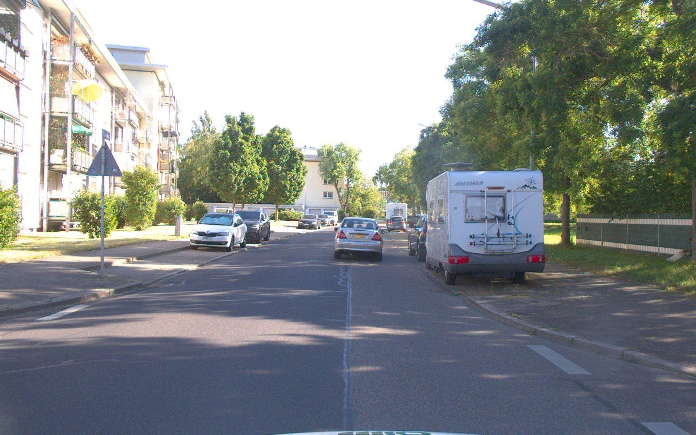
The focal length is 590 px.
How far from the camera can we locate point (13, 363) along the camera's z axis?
594cm

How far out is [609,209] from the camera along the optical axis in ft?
86.9

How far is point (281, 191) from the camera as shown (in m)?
73.8

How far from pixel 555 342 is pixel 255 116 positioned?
2378 inches

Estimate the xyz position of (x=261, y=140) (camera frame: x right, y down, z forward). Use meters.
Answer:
(-11.43, -8.65, 72.16)

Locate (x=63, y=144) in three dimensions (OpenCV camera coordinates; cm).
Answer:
(-1590, -364, 3208)

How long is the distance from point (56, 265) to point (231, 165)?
37.0 m

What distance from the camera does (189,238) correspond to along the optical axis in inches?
1104

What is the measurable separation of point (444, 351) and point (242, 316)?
3189mm

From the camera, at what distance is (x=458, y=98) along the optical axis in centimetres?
2631

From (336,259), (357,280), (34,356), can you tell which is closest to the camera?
(34,356)

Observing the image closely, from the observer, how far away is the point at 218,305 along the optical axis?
31.3 ft

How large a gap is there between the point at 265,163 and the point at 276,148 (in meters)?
6.81

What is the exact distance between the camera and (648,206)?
916 inches

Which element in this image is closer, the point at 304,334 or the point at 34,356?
the point at 34,356

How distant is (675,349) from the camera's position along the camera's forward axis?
276 inches

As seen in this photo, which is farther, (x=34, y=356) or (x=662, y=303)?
(x=662, y=303)

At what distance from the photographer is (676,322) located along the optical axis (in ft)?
28.0

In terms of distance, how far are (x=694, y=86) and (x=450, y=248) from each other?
723cm

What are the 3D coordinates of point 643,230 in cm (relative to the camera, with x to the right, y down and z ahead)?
(1152, 64, 2321)

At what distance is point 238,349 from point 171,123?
7491 cm

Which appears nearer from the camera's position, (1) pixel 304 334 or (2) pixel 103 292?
(1) pixel 304 334

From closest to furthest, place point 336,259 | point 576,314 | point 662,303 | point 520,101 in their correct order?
point 576,314 < point 662,303 < point 520,101 < point 336,259
